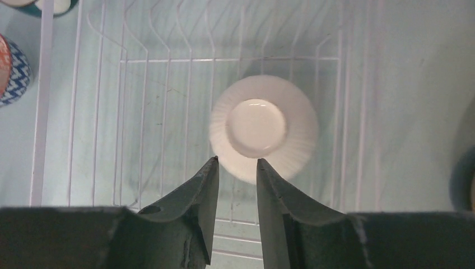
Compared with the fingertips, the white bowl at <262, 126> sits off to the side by 2.2 centimetres to the right.
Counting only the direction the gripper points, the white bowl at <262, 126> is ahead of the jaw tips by 5.8 centimetres.
